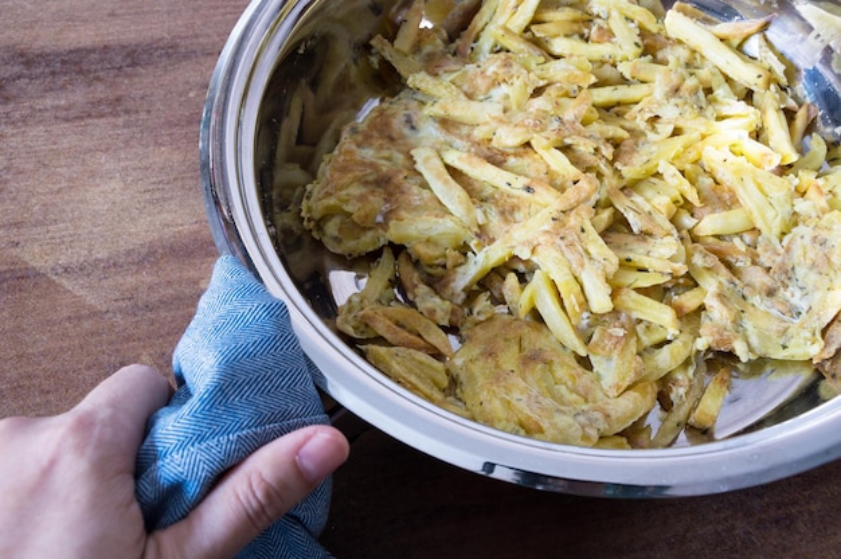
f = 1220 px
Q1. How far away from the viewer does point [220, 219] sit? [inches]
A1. Maybe 19.3 inches.

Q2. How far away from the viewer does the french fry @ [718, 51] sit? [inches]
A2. Maybe 24.7 inches.

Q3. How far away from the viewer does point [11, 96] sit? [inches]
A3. Maybe 26.3 inches.

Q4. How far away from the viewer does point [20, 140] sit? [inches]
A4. Maybe 25.5 inches.

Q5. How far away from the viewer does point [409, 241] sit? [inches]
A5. Maybe 21.9 inches.

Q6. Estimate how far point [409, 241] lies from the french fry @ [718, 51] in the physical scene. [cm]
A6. approx 20.0 centimetres

